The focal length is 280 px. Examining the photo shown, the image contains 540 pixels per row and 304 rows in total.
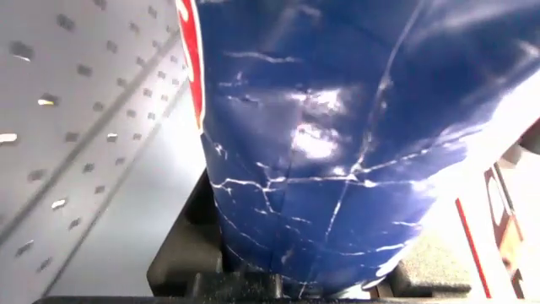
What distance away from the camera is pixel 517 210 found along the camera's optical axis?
1.316ft

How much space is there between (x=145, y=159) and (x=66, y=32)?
11.6 centimetres

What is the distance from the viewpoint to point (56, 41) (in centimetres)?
11.5

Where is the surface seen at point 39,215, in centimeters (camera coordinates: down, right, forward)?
(2.9, -11.1, 13.1)

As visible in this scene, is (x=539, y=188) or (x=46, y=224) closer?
(x=46, y=224)

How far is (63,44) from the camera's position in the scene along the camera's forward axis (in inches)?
4.69

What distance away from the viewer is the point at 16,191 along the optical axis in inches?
4.52

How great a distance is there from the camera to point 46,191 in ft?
0.43

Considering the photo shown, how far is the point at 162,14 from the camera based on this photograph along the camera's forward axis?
19.8 centimetres

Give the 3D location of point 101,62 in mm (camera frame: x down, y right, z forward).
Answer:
(-50, -91, 147)

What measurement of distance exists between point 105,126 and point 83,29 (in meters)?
0.06

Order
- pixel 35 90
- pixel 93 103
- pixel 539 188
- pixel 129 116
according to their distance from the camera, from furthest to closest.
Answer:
pixel 539 188 > pixel 129 116 > pixel 93 103 > pixel 35 90

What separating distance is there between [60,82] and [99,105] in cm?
3.3

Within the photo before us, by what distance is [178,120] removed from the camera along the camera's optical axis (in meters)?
0.26

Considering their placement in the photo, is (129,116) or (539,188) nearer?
(129,116)

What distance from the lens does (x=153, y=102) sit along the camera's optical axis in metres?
0.22

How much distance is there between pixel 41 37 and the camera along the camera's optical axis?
0.353 feet

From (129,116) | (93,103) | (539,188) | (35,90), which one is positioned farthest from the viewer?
(539,188)

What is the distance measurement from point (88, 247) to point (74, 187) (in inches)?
1.81

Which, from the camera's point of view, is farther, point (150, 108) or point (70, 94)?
point (150, 108)

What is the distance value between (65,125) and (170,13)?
124mm

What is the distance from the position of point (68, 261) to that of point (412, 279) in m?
0.18

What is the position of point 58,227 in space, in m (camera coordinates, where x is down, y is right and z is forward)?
(0.038, -0.113, 0.145)
